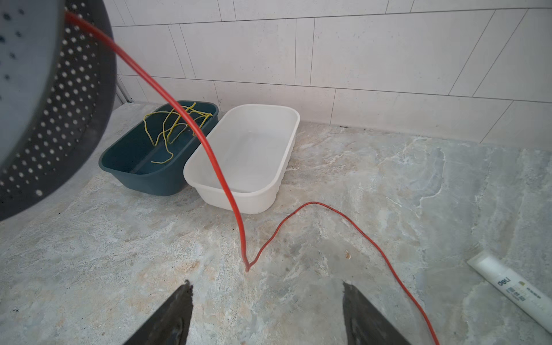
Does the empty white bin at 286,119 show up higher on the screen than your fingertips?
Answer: yes
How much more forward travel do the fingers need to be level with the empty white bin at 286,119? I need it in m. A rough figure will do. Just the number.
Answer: 0.38
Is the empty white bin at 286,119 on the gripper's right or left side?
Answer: right
